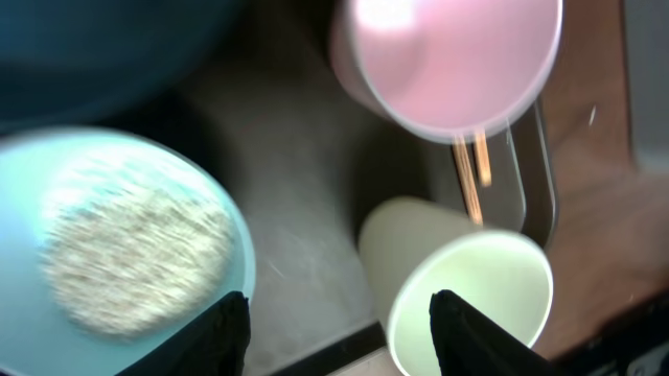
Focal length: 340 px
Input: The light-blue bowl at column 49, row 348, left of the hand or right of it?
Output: left
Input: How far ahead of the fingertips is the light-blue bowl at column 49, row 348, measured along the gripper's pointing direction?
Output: approximately 3.6 cm
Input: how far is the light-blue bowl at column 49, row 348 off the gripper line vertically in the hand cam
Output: down: 6.3 cm
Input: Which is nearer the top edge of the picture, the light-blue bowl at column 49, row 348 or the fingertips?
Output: the fingertips
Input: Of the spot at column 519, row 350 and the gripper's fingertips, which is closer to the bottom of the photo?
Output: the spot at column 519, row 350
